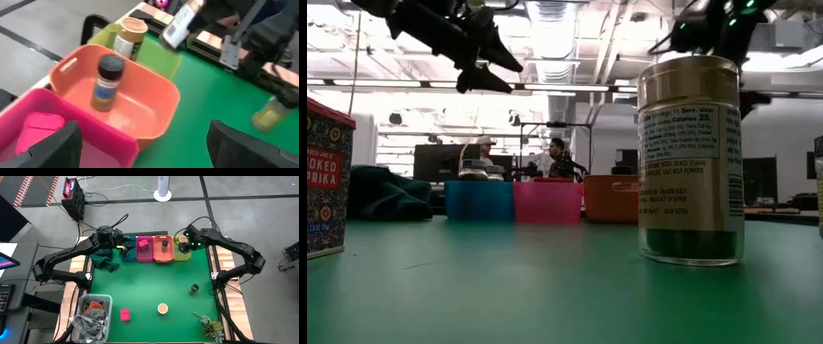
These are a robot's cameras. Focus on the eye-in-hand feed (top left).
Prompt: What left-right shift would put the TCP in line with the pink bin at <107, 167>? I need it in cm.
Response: left by 3.7

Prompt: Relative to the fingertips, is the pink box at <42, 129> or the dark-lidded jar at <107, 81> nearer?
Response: pink box

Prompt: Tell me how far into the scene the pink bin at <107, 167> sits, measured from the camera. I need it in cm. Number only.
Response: 35.6

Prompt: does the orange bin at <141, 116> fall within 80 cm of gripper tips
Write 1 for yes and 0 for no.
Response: 1

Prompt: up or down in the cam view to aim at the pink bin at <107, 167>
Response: down

